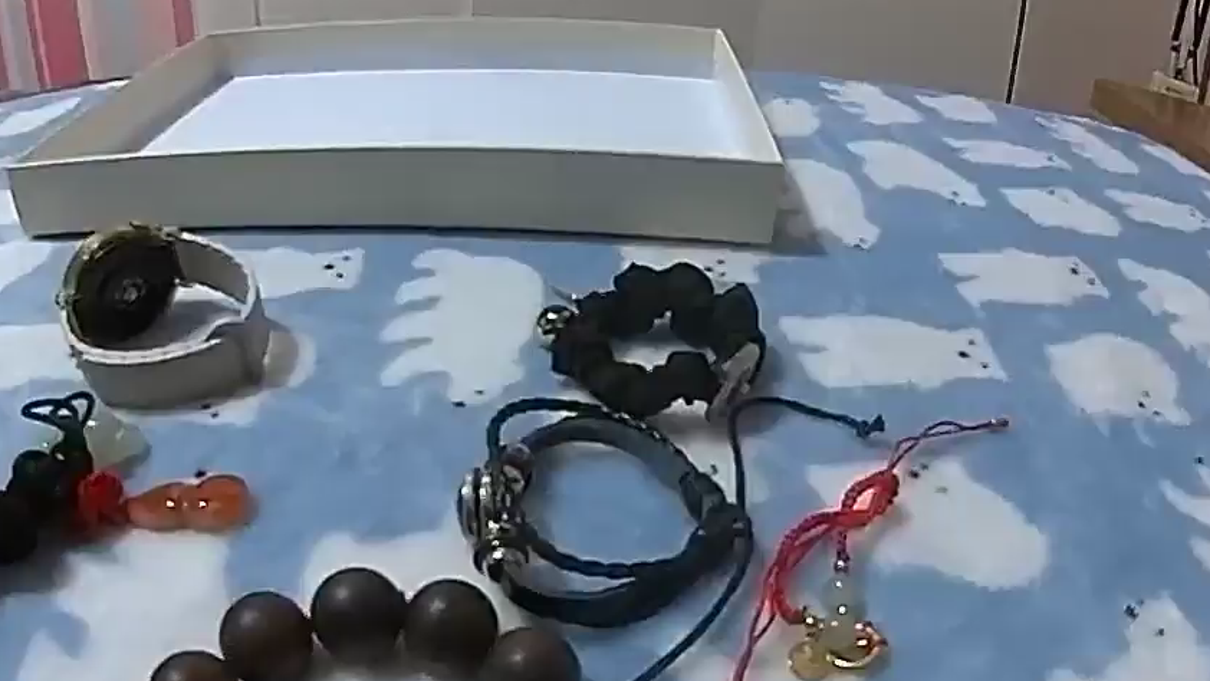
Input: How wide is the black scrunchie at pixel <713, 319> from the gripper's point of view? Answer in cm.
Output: 6
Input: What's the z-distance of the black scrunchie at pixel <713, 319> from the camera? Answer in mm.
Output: 260
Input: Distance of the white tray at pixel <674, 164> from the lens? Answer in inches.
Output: 12
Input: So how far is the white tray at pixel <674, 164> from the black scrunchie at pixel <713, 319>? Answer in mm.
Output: 80
